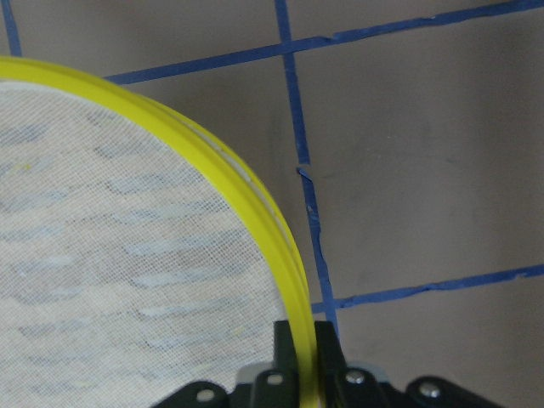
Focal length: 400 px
Which is closest to the camera between the spot at <47, 223> and the spot at <524, 104>?
A) the spot at <47, 223>
B) the spot at <524, 104>
A
For this photo, is the spot at <337, 99> or the spot at <106, 297> closer to the camera?
A) the spot at <106, 297>
B) the spot at <337, 99>
A
What distance is the spot at <249, 29> from the camera at?
A) 238 mm
B) 348 mm
B
